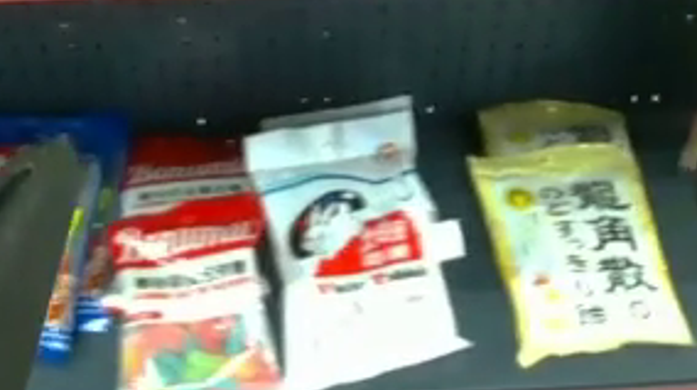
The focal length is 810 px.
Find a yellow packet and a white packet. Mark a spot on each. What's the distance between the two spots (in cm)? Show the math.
Yellow packet: pixel (565, 207), depth ≈ 66.3 cm
White packet: pixel (349, 207), depth ≈ 64.3 cm
Difference in the image plane ≈ 17.8 cm
Depth difference = 66.3 - 64.3 = 2.0 cm
Distance = √(difference in the image plane² + depth difference²) = √(17.8² + 2.0²) = 17.9 cm
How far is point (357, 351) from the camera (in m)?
0.595
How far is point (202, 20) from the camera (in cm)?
67.8
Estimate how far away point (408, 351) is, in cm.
59.8
